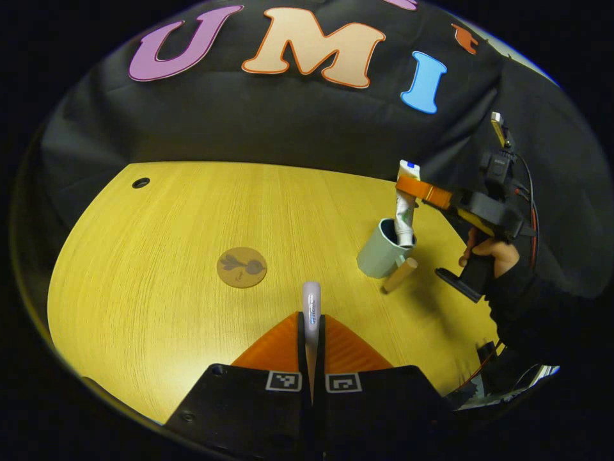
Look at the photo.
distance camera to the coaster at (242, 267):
32.4 centimeters
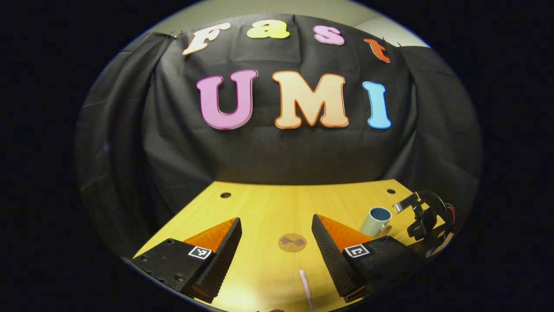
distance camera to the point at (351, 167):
66.2 centimeters
